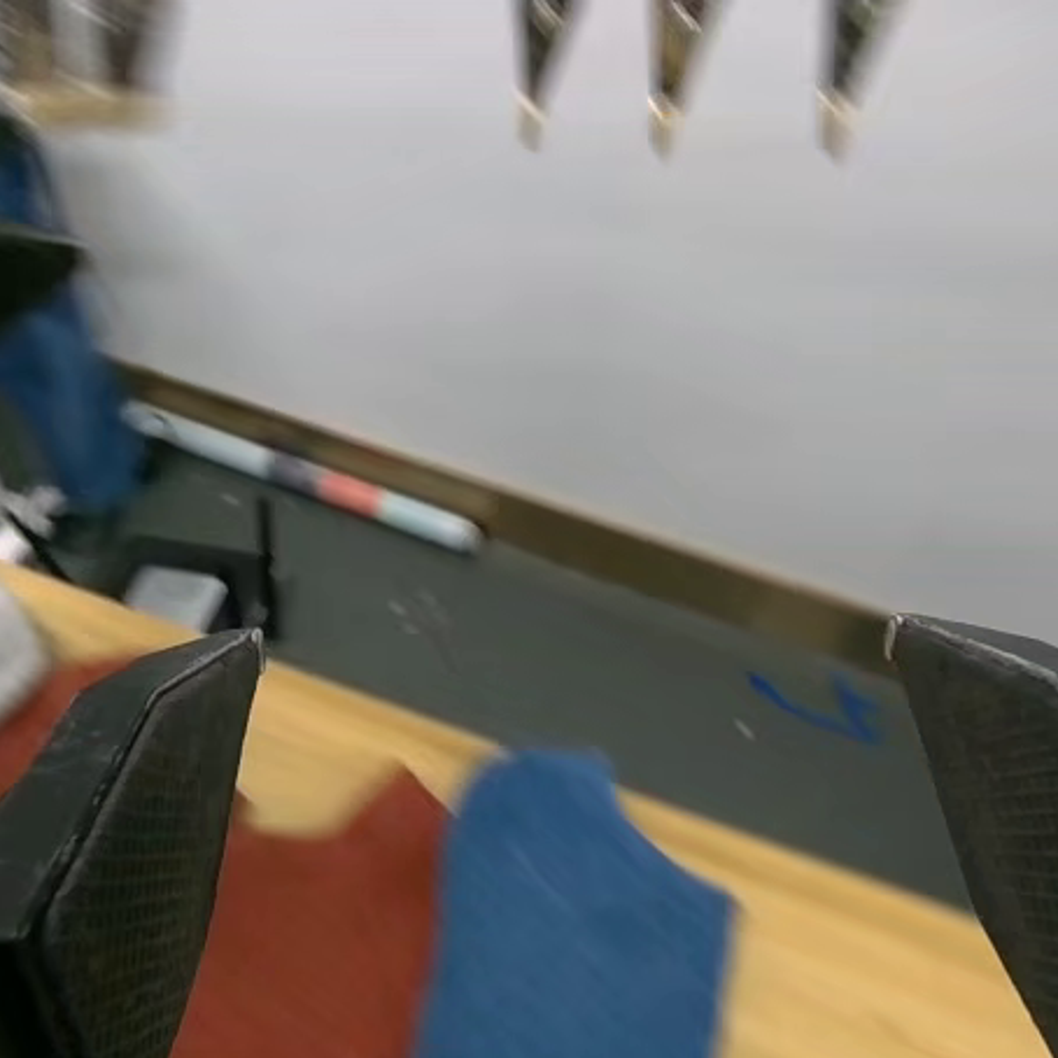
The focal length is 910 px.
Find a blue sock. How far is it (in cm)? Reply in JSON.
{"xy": [555, 933], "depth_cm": 27.5}
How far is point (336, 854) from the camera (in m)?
0.29
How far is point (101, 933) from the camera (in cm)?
6.4
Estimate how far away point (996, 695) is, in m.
0.08
